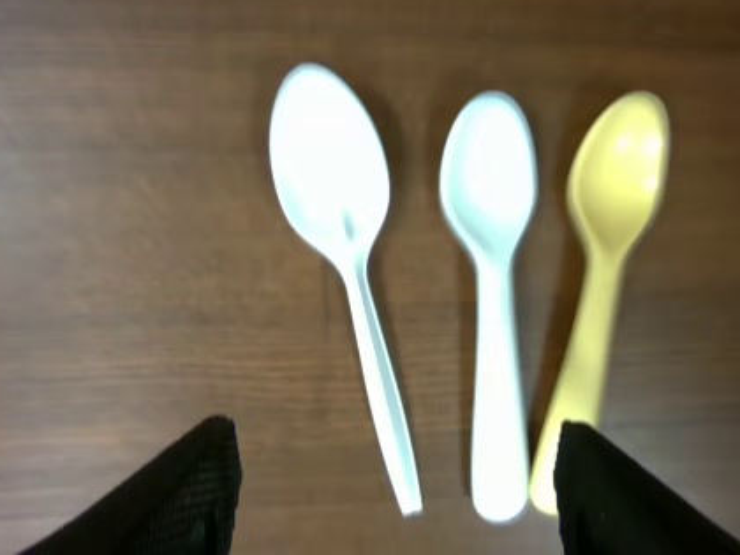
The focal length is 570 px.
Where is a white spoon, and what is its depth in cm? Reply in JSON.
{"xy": [325, 147], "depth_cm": 18.4}
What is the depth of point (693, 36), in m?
0.207
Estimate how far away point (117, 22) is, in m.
0.185
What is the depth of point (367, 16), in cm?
19.4
